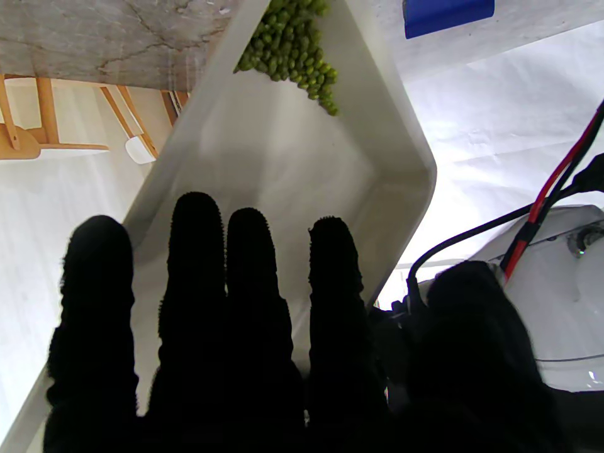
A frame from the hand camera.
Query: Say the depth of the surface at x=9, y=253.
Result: 15.5 inches
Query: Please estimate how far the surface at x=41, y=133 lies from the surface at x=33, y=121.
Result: 0.7 inches
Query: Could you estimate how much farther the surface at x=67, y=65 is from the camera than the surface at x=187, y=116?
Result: 13.1 inches
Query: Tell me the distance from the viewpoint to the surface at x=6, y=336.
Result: 14.7 inches
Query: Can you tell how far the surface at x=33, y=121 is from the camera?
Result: 17.8 inches
